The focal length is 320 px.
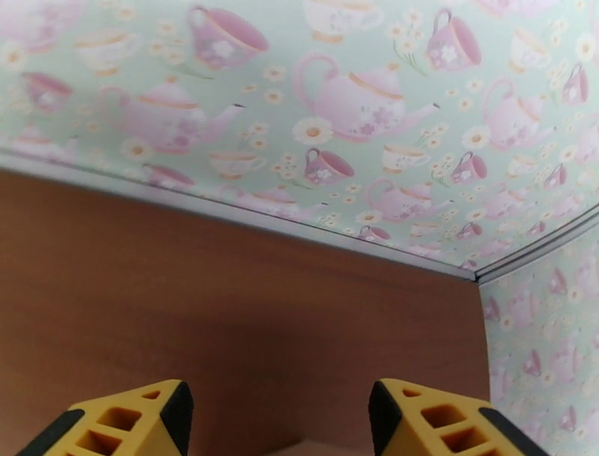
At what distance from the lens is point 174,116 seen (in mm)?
274

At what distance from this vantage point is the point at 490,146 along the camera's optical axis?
0.993 ft

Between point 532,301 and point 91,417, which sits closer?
point 91,417

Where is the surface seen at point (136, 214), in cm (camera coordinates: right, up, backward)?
(-16.2, 2.3, -31.9)

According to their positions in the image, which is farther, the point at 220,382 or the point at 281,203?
the point at 281,203

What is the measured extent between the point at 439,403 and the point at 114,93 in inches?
12.42

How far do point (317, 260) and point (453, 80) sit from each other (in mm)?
278

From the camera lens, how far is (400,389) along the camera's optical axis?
0.077 metres

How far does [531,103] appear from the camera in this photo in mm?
233

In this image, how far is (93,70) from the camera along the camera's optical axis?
0.209m

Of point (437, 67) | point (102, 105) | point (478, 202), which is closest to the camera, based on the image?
point (437, 67)

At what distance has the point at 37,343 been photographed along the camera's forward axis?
0.692 feet

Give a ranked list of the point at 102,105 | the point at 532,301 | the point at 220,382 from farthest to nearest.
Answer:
the point at 532,301 → the point at 220,382 → the point at 102,105

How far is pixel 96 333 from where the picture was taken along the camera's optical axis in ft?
0.818

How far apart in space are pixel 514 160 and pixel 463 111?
13.6cm

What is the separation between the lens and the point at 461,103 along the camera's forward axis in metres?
0.255

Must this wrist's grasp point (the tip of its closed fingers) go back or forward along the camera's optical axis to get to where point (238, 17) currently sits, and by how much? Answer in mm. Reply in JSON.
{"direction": "forward", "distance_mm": 99}

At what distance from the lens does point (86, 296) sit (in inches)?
10.15

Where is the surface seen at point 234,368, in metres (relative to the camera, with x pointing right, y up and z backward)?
(-0.051, -0.137, -0.304)

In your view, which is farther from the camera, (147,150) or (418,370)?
(418,370)

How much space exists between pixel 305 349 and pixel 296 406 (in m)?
0.070

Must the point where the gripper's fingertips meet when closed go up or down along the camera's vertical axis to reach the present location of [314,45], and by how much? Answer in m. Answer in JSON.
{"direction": "up", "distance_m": 0.197}

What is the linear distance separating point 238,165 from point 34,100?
0.250 meters

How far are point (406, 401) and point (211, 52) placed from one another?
0.838ft

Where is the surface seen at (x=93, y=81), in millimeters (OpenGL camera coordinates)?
(-174, 140, -219)

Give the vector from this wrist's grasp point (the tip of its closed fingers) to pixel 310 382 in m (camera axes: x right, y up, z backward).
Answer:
(0.028, -0.122, -0.247)

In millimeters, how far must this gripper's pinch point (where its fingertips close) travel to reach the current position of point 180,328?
235
